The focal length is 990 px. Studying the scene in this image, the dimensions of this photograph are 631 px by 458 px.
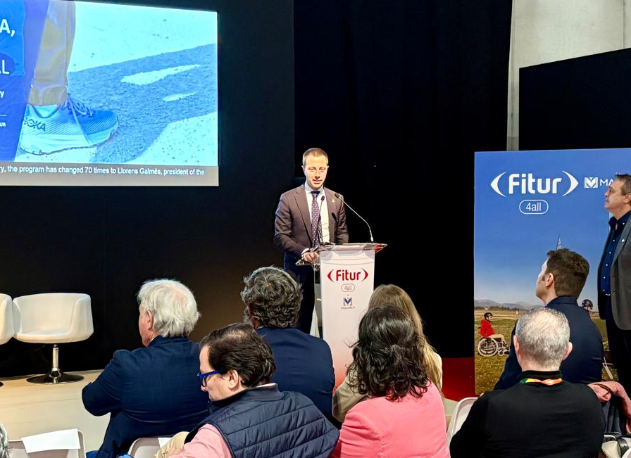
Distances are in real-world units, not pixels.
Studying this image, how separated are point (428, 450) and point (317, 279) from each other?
10.1 feet

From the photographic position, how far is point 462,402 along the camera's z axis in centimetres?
461

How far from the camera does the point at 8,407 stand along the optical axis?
261 inches

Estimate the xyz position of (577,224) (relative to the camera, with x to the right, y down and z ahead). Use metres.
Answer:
(1.99, -0.03, 7.58)

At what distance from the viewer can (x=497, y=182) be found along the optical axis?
25.5 feet

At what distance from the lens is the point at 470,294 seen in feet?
32.7

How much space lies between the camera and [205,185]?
830 centimetres

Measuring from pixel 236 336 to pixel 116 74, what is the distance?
210 inches

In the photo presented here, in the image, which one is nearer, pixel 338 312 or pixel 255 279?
pixel 255 279

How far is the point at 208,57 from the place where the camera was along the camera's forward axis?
8.29 m

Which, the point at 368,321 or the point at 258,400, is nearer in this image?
the point at 258,400

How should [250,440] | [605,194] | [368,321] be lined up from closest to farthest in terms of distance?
1. [250,440]
2. [368,321]
3. [605,194]

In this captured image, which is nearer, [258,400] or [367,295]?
[258,400]

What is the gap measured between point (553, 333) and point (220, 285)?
5.35 metres

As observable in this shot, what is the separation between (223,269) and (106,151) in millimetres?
1433

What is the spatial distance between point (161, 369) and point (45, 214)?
4.37 m

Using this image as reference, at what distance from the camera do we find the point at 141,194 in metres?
8.11

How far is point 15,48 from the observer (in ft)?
24.8

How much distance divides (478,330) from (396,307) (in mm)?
3952

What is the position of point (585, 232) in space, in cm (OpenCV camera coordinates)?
(205, 3, 757)

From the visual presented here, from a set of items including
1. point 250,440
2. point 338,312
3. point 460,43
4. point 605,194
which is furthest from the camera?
point 460,43

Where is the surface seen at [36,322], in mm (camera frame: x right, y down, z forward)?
(-2173, 729, 7636)

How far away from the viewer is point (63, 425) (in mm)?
6200
